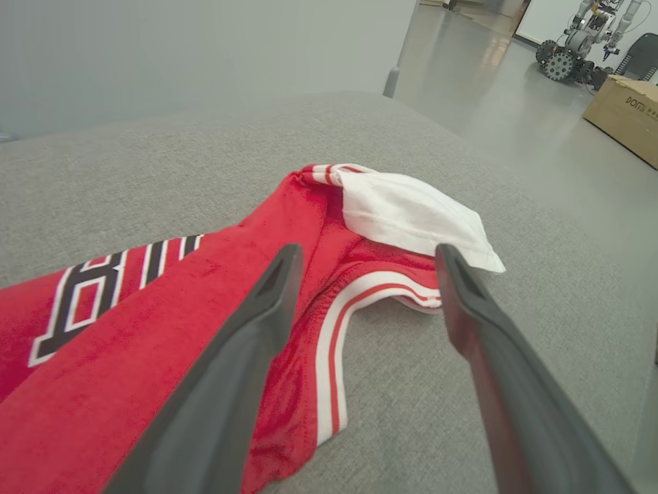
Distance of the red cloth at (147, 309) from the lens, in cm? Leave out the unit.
15.2
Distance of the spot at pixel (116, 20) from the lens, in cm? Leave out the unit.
51.4
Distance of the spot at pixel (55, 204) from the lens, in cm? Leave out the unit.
22.4
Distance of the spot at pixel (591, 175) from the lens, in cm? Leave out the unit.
138.9
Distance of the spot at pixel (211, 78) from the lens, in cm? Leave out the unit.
67.3
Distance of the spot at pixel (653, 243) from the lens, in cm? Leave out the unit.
109.2
